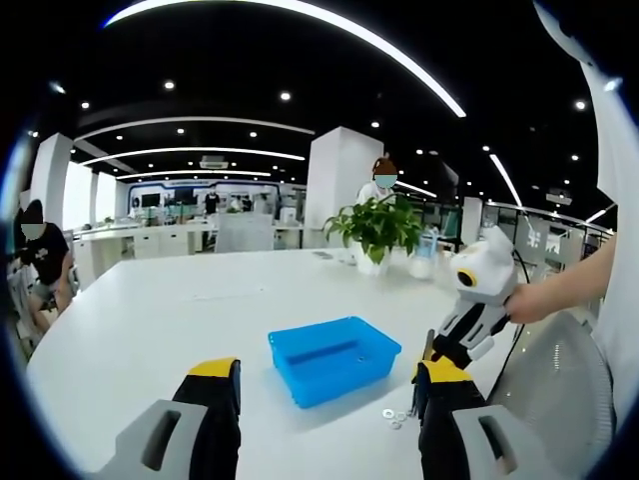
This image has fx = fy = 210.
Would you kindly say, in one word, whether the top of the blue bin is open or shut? Open
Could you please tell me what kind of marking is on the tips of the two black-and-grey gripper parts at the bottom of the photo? Yellow patches
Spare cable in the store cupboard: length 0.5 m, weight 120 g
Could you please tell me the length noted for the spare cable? 0.5 m
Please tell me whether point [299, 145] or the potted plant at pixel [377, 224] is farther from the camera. point [299, 145]
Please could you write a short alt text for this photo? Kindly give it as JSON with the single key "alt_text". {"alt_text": "Wide-angle view of a bright office with a plastic bin, a leafy plant and small metal rings on a white table, with gripper jaws in the foreground."}
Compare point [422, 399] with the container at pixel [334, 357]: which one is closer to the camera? point [422, 399]
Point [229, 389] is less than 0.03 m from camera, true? no
